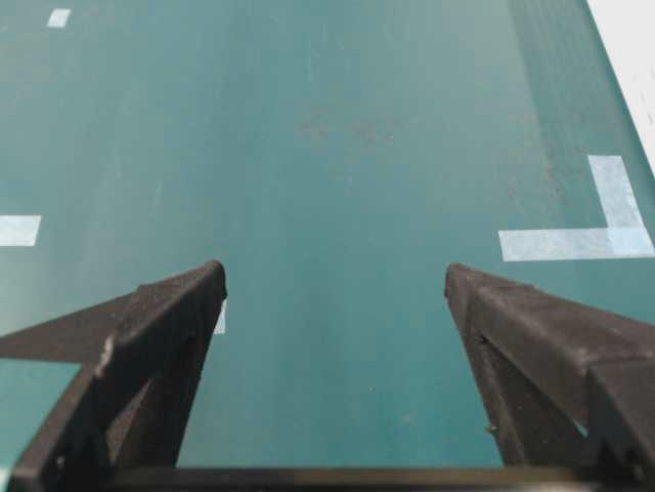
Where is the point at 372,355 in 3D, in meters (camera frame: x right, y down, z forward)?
(0.021, 0.042, 0.281)

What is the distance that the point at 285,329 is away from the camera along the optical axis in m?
0.29

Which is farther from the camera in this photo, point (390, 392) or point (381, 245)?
point (381, 245)

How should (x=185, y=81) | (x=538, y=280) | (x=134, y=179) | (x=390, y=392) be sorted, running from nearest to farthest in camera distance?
(x=390, y=392) < (x=538, y=280) < (x=134, y=179) < (x=185, y=81)

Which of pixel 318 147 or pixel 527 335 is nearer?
pixel 527 335

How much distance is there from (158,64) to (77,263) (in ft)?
0.47

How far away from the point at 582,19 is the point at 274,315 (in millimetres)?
285

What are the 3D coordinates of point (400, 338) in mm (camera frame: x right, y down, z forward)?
(33, 36, 286)

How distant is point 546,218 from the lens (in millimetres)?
326

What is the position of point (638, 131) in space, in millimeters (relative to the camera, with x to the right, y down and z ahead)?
(170, -67, 359)

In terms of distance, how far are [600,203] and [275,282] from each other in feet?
0.55

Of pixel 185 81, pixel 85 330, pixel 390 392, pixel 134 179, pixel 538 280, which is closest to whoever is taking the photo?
pixel 85 330

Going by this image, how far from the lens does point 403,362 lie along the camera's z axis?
27.9 cm

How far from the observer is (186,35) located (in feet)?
1.32

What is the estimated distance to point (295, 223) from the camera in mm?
321

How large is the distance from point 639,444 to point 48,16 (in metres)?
0.43

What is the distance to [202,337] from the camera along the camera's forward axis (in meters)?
0.14

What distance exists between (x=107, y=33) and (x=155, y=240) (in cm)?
16.4

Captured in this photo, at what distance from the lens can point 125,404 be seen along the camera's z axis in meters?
0.10

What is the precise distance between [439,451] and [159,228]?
0.16 m

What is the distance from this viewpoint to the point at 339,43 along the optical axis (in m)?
0.40

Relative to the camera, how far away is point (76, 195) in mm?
329
